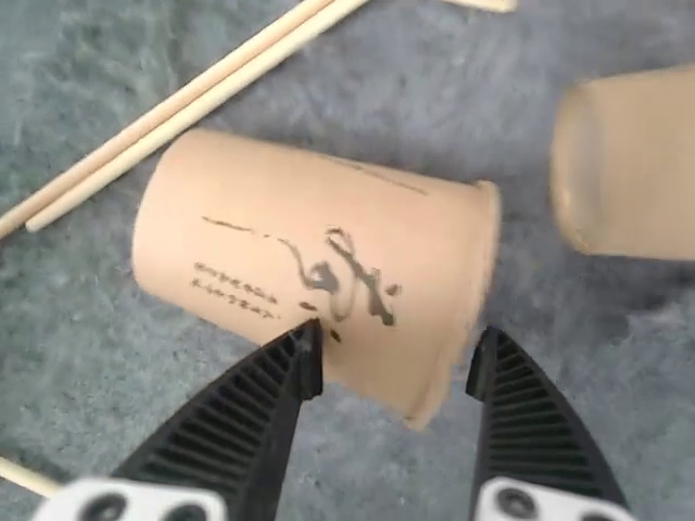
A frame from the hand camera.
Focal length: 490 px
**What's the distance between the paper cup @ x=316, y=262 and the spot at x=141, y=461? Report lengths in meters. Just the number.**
0.059

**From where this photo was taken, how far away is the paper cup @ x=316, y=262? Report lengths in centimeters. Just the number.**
12.4

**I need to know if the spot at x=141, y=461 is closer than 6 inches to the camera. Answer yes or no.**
yes

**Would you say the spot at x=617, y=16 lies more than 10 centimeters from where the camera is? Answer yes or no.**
yes

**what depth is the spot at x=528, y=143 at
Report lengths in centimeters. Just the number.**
17.9

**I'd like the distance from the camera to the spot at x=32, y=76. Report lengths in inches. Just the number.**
6.7

